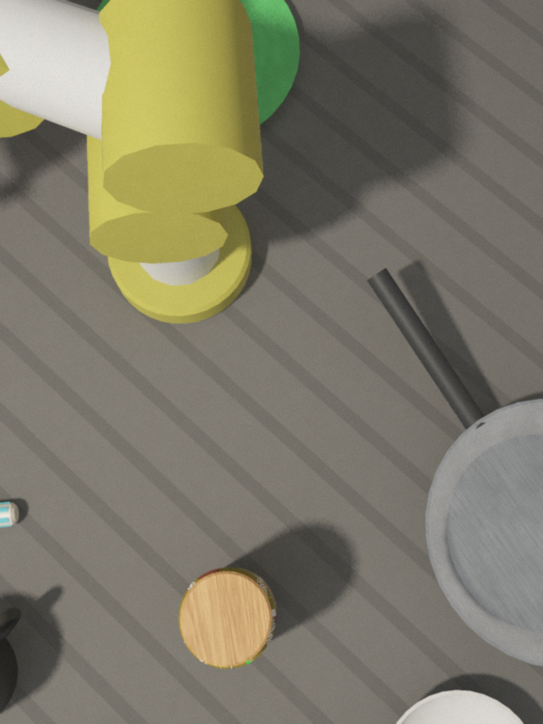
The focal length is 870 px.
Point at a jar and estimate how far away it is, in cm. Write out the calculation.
Pixel: (228, 617)
Endpoints: (221, 667), (232, 567)
Apparent span = √((232 - 221)² + (667 - 567)²) = 101 px
Physical span ≈ 7.7 cm
Distance = focal length · physical span / apparent span = 870 · 7.7 / 101 = 66.3 cm
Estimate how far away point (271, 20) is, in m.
0.948
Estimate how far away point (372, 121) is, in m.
0.932
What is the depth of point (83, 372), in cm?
86.9
